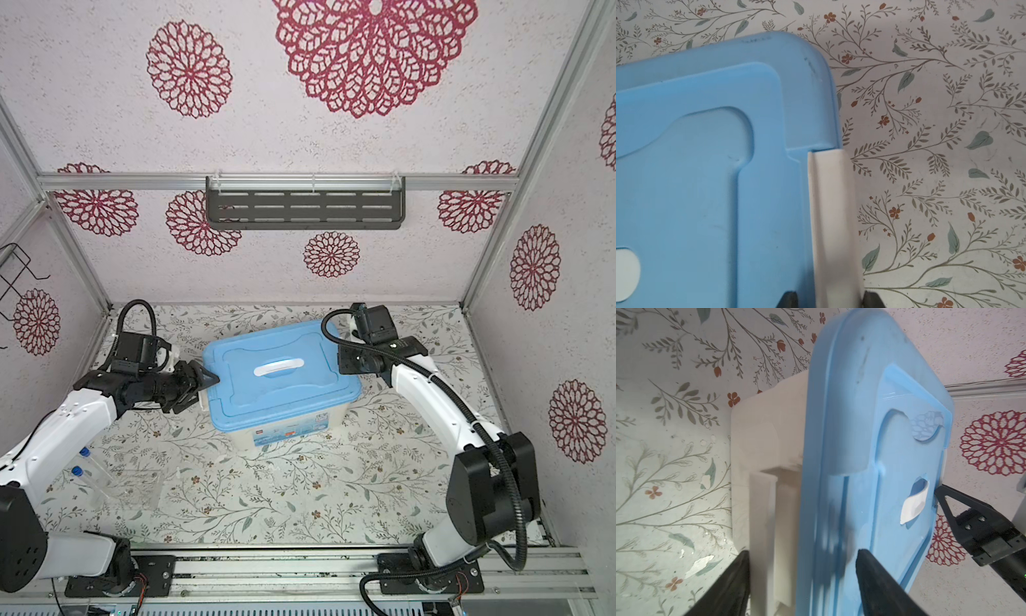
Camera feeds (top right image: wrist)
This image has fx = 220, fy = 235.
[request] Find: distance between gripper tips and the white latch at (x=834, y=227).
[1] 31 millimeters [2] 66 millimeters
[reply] 1
